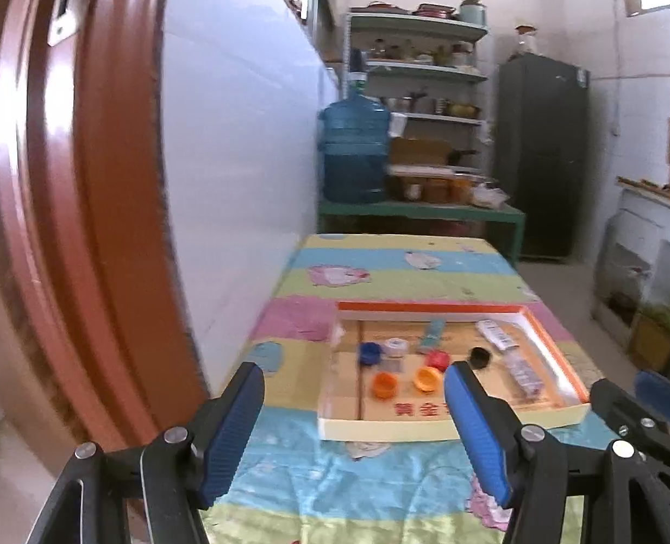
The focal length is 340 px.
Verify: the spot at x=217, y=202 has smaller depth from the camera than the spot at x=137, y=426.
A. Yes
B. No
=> B.
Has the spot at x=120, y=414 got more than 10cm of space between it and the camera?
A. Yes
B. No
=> A.
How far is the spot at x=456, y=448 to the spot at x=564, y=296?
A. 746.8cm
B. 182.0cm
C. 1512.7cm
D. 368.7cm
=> B.
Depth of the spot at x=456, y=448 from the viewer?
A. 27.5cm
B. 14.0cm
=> A.
